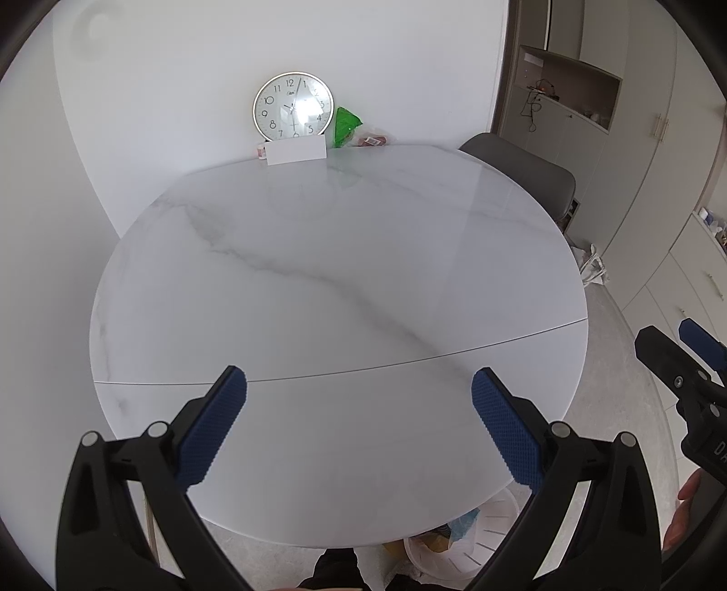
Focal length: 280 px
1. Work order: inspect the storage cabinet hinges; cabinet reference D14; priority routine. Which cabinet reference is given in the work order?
The cabinet reference given is D14.
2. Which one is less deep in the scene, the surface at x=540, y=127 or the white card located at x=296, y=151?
white card located at x=296, y=151
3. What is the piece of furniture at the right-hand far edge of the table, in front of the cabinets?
It is a grey chair.
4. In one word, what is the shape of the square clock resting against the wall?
Round.
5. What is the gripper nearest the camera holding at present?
Nothing.
